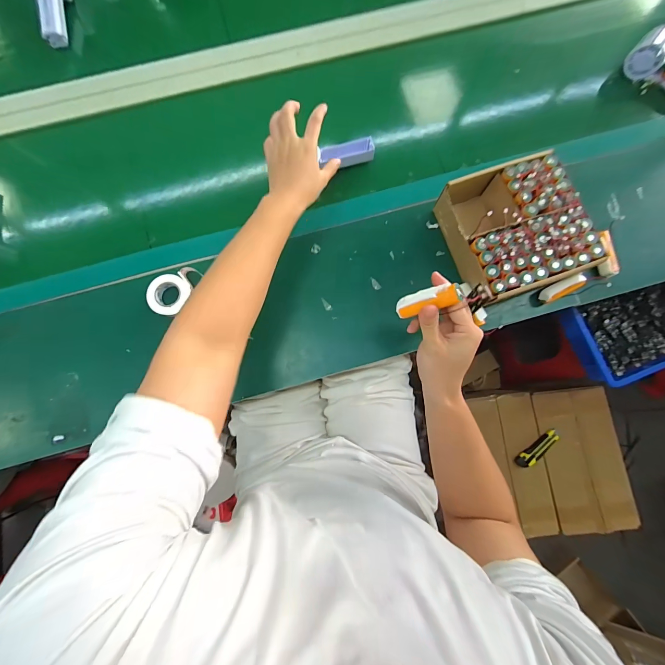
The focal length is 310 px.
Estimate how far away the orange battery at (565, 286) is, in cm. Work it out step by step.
Opposite edges: (537, 300), (587, 278)
Real size across the line of sight ≈ 8.7 cm
Apparent size = √((587 − 537)² + (300 − 278)²) = 55 px
Distance from the camera = focal length × real size ÷ apparent size = 310 × 8.7 ÷ 55 = 49.0 cm
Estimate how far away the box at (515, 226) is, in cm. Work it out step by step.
Opposite edges: (460, 278), (602, 232)
Real size across the line of sight ≈ 24.0 cm
Apparent size = √((602 − 460)² + (278 − 232)²) = 149 px
Distance from the camera = focal length × real size ÷ apparent size = 310 × 24.0 ÷ 149 = 49.9 cm
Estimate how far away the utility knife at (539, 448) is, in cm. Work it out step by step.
Opposite edges: (517, 466), (557, 434)
Real size across the line of sight ≈ 14.5 cm
Apparent size = √((557 − 517)² + (466 − 434)²) = 51 px
Distance from the camera = focal length × real size ÷ apparent size = 310 × 14.5 ÷ 51 = 88.1 cm
